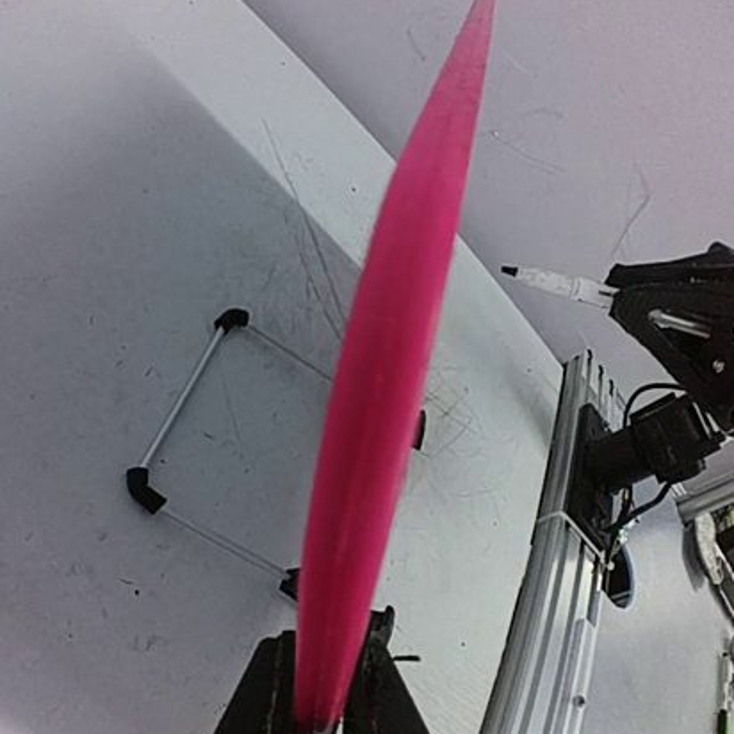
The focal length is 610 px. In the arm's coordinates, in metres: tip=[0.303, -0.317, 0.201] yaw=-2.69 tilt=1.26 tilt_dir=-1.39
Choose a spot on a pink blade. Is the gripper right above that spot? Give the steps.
Pink blade: pixel (383, 367)
Where the gripper would land: (38, 702)
Offset right in the picture ≈ -0.042 m (measured parallel to the ground, though from here the point appears right of the landing spot)
Offset up in the picture ≈ 0.005 m
Picture right, in the arm's axes = (cos(yaw), sin(yaw)) = (cos(-2.69), sin(-2.69)) = (-0.900, -0.436)
Picture up, in the arm's axes = (-sin(yaw), cos(yaw)) = (0.436, -0.900)
Move = offset right × picture right + offset up × picture up = -0.042 × (-0.900, -0.436) + 0.005 × (0.436, -0.900) = (0.040, 0.014) m
Goal = tip + move = (0.303, -0.317) + (0.040, 0.014) = (0.343, -0.303) m
Length of the move = √(0.040² + 0.014²) = 0.042 m
Lined up (within 0.02 m)? 0.042 ≥ 0.02, so no
